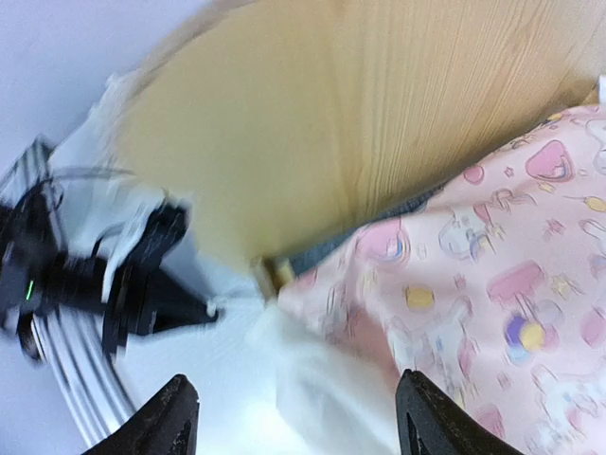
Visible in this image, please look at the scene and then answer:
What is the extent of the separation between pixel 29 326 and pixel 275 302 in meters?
0.393

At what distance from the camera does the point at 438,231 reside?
167mm

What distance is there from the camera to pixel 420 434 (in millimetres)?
75

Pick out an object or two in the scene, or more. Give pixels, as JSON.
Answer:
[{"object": "blanket", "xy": [492, 313]}]

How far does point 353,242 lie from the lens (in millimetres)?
190

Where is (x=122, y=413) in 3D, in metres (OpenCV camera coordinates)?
(-0.189, 0.201, 0.280)

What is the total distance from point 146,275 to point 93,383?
179mm

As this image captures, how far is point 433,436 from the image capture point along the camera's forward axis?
0.067 meters

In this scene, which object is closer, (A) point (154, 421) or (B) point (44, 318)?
(A) point (154, 421)

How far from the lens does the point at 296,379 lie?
0.178m

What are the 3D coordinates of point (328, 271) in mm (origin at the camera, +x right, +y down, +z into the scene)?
(18, 25, 190)

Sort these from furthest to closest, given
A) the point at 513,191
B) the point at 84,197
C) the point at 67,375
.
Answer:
the point at 84,197 > the point at 67,375 > the point at 513,191

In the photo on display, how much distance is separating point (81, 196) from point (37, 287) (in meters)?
0.246

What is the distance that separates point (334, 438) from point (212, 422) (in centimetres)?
16.8

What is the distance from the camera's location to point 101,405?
0.285 meters

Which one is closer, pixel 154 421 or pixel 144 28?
pixel 154 421

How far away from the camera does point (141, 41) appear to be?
0.404 metres

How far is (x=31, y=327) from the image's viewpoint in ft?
1.082
